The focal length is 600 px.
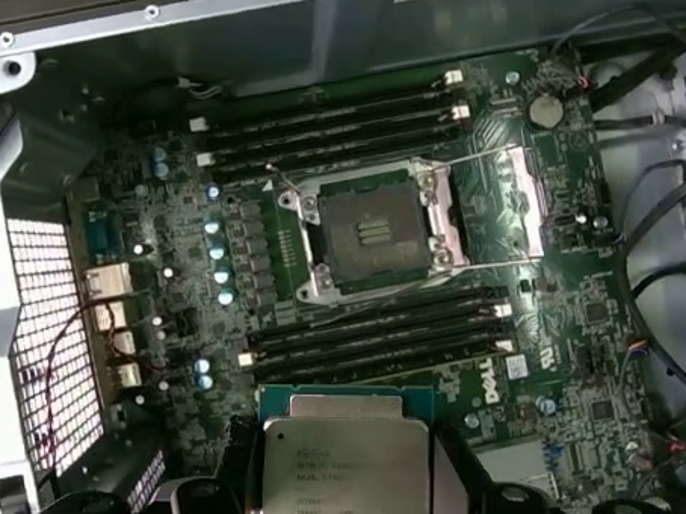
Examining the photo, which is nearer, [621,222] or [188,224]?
[188,224]

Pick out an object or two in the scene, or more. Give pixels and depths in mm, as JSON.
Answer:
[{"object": "cpu cover", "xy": [443, 216], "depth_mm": 346}]

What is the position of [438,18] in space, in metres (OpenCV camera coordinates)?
(0.045, -0.113, 0.282)

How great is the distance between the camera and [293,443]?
14.7cm

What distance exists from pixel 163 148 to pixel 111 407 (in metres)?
0.148

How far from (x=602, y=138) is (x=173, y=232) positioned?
0.271m

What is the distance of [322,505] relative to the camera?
148mm

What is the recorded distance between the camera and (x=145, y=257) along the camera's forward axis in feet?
1.124

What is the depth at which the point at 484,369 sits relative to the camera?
1.180 feet

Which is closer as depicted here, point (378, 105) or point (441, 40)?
point (441, 40)

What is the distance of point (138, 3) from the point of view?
0.195 meters

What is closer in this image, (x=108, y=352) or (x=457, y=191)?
(x=108, y=352)

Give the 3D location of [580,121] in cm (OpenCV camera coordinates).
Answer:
(14.2, -8.1, 36.2)

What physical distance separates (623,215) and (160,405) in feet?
0.992

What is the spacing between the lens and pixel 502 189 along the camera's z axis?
0.359m

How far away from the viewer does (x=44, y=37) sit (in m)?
0.193

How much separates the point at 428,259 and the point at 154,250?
0.159m

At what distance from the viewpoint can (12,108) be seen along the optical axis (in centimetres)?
20.6
